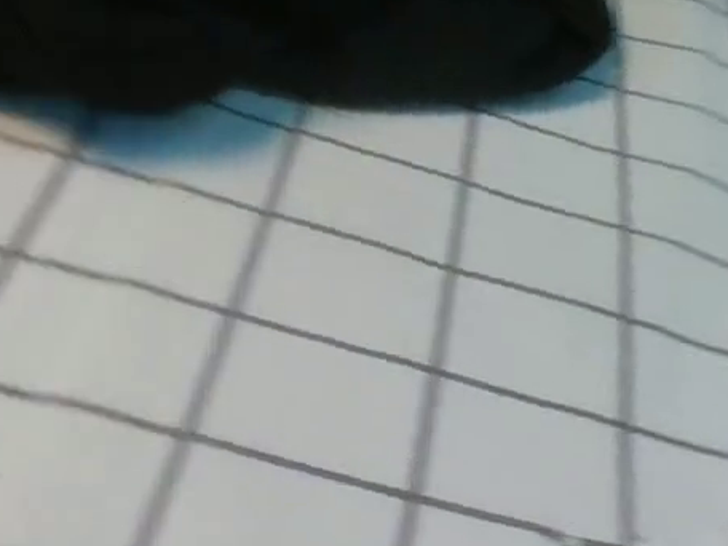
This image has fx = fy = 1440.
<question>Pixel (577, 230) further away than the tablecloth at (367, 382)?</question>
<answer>yep</answer>
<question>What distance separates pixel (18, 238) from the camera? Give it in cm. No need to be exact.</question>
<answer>~33 cm</answer>
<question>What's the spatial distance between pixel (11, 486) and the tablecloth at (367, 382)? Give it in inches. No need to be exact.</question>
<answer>~3 in</answer>
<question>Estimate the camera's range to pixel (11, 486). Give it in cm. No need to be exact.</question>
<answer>~28 cm</answer>
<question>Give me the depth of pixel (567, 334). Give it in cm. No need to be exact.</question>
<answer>~36 cm</answer>
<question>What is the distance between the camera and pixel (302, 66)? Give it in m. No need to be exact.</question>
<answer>~0.39 m</answer>
